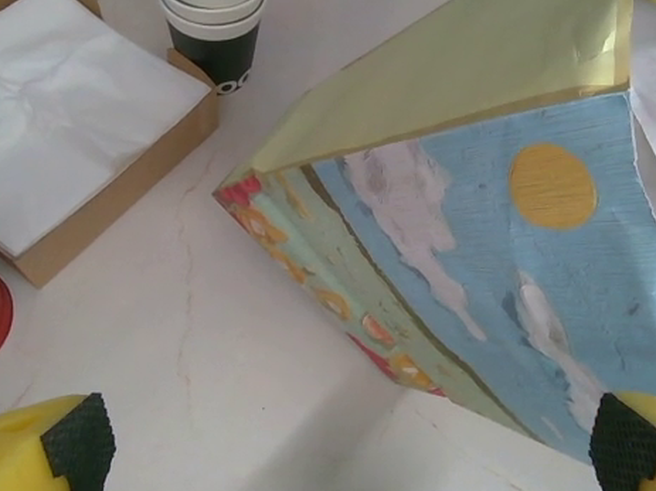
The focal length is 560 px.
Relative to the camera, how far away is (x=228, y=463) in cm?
40.1

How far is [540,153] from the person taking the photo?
16.3 cm

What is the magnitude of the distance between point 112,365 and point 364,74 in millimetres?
284

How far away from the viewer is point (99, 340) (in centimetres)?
42.1

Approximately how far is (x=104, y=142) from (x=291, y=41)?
0.758 ft

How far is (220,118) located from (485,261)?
36.4cm

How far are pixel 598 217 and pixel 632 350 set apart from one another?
0.178ft

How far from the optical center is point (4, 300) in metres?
0.404

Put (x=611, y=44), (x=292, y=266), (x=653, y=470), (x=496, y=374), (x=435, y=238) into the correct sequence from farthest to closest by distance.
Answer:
(x=292, y=266)
(x=496, y=374)
(x=435, y=238)
(x=611, y=44)
(x=653, y=470)

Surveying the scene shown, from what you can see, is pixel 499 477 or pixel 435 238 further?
pixel 499 477

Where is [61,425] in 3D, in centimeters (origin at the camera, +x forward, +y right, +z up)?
(8.3, -3.9, -2.6)

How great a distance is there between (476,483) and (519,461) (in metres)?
0.039

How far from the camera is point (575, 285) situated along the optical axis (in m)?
0.185

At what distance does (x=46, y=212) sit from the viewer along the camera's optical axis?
1.320ft

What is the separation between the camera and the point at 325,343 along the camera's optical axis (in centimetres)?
44.5

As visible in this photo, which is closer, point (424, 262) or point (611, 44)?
point (611, 44)

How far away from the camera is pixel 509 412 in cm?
30.2

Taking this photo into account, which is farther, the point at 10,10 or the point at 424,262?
the point at 10,10

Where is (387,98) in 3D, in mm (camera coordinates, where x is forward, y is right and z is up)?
(236, 26, 63)

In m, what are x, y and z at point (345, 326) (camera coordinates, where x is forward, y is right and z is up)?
(0.417, 0.013, -0.059)

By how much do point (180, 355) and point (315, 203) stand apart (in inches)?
8.07

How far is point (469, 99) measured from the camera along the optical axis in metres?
0.184

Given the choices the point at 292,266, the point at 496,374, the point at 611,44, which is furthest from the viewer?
the point at 292,266
